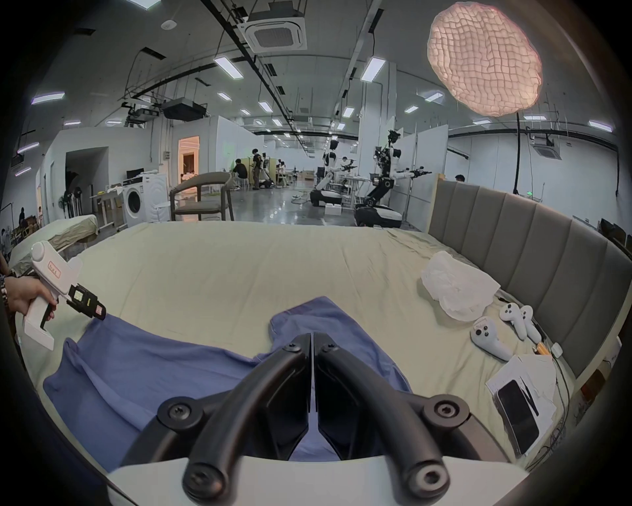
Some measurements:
<question>Which lies at a shorter distance from the camera: the point at (403, 157) or the point at (234, 108)?
A: the point at (234, 108) B: the point at (403, 157)</question>
<answer>B</answer>
<question>Please tell me the depth of the point at (415, 111) as seen from the camera.
A: 547 cm B: 283 cm C: 146 cm D: 75 cm</question>
<answer>A</answer>
<question>What's the distance between the point at (322, 142) and the point at (234, 108)?
A: 602 cm B: 895 cm C: 405 cm D: 272 cm</question>
<answer>C</answer>
<question>Report the depth value at the point at (366, 125).
A: 147 cm B: 328 cm C: 490 cm D: 220 cm</question>
<answer>C</answer>
<question>Give me the range from the camera to the point at (269, 104).
A: 1024 cm B: 1839 cm C: 317 cm D: 570 cm</question>
<answer>D</answer>
<question>What's the depth to the point at (322, 142)?
A: 668 cm B: 1025 cm C: 435 cm</question>
<answer>A</answer>
<question>Tell me the distance between the camera and the point at (197, 328).
A: 5 cm B: 8 cm C: 30 cm D: 16 cm</question>
<answer>C</answer>
<question>distance the point at (197, 328) and the point at (269, 104)
A: 1387 cm B: 824 cm C: 291 cm D: 489 cm</question>
<answer>B</answer>
